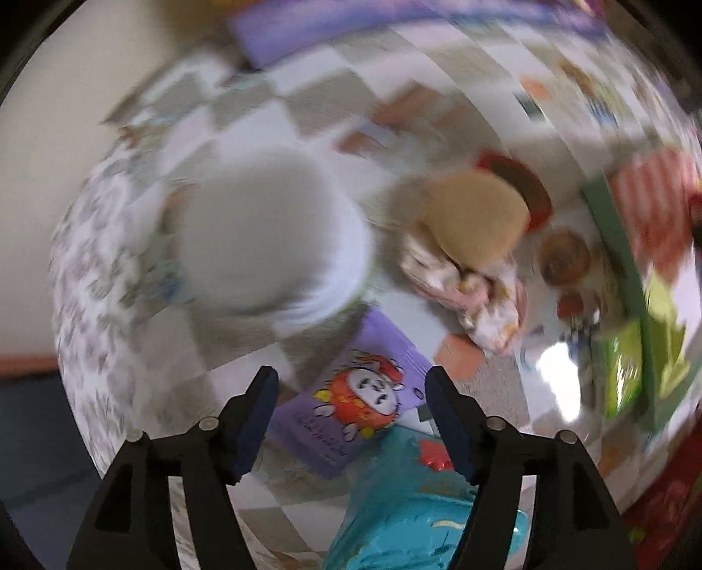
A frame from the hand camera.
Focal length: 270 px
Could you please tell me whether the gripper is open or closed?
It is open

Is the camera more than 3 inches away from the purple packet seen at 351,395? Reply YES or NO.
YES

What distance separates the crumpled floral cloth seen at 470,285 from the camera (inches)? A rough figure will do. Just the number.
5

Guess how far the spot at 269,503 is from the lens. Report lengths in inches. A rough figure will do. Just the number.
7

Is it the case that the spot at 257,520 is closer to the camera than the spot at 239,233? Reply YES or NO.
NO

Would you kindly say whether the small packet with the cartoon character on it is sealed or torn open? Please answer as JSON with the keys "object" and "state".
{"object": "cartoon packet", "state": "sealed"}

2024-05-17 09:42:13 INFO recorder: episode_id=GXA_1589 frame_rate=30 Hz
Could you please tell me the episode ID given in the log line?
GXA_1589

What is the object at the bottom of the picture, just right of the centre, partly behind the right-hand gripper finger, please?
A shiny turquoise-blue packet

